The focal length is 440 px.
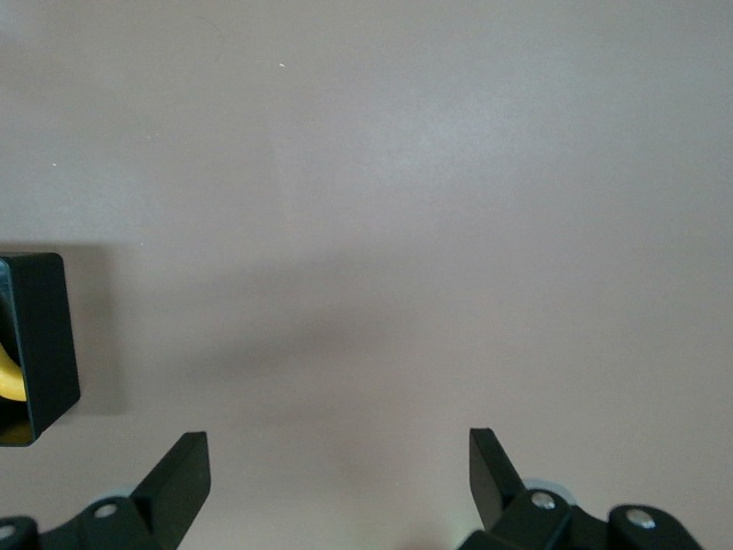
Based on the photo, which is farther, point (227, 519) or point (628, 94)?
point (227, 519)

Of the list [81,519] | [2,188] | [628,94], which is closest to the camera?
[81,519]

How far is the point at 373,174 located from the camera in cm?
57.9

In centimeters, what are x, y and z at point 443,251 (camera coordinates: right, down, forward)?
(10.0, -3.4, 59.5)

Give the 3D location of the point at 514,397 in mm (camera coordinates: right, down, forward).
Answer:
(208, 172, 631)

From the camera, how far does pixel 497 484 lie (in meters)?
0.116

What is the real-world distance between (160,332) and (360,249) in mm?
312

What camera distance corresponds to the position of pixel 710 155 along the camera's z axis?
21.97 inches

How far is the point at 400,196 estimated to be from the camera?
1.912 feet

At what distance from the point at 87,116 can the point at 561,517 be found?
2.252ft

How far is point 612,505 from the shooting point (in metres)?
0.659

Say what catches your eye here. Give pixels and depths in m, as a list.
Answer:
- box wall (40, 344): 0.557 m

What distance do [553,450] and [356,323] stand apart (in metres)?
0.345

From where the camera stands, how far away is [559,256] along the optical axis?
1.936ft

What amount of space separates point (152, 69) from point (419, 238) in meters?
0.408

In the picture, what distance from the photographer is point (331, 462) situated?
0.663 meters

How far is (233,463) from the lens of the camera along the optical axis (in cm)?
67.0

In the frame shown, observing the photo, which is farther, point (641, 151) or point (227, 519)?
point (227, 519)
